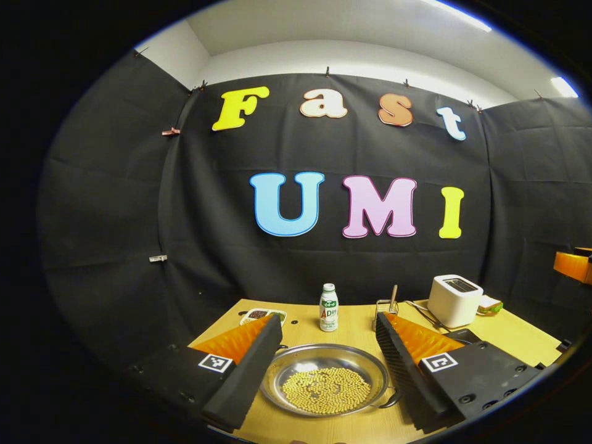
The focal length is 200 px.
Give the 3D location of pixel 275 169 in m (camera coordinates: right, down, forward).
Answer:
(-0.098, -0.274, 0.890)

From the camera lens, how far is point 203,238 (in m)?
0.903

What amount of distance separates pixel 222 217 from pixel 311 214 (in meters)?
0.419

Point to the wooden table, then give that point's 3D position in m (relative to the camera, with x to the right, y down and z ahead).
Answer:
(357, 327), at (0.207, 0.433, 0.594)

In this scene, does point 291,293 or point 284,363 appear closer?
point 284,363

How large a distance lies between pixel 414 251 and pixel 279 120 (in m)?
1.021

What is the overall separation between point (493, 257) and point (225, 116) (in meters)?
1.859

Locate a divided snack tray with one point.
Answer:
[261,313]

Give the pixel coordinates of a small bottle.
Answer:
[328, 306]

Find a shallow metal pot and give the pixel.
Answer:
(326, 377)

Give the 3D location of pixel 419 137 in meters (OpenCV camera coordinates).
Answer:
(0.661, -0.543, 0.841)

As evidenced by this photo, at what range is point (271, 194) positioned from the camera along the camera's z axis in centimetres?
89.2

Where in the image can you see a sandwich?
(489, 303)

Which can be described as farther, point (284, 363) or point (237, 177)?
point (237, 177)

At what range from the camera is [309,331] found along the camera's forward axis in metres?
0.593

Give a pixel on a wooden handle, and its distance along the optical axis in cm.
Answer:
(394, 291), 60.7 cm

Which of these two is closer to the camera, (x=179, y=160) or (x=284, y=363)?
(x=284, y=363)

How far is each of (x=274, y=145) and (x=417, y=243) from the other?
89.2 centimetres

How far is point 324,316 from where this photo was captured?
58.1 centimetres

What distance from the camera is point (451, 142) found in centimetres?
82.0

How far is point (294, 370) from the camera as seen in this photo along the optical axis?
373 millimetres

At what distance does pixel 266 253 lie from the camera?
0.896m

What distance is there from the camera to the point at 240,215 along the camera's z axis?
35.42 inches
